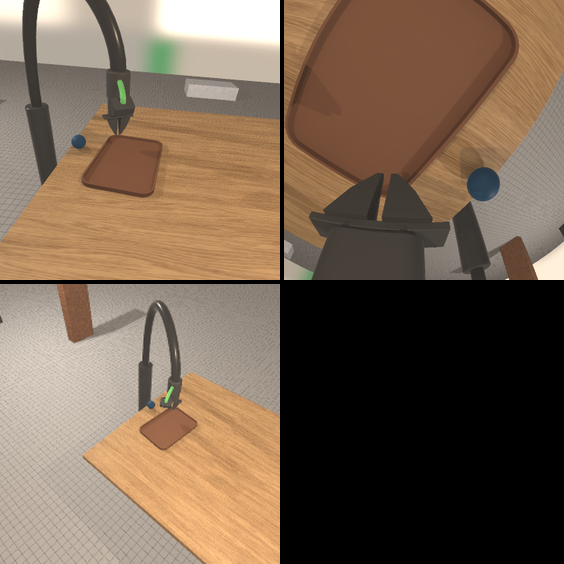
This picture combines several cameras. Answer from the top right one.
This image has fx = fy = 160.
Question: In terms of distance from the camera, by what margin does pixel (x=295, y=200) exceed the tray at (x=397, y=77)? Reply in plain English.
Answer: 6.8 cm more distance.

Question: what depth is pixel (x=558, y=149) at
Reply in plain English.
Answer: 95.7 cm or so.

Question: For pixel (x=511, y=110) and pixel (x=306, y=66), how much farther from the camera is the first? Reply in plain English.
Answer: by 4.7 cm

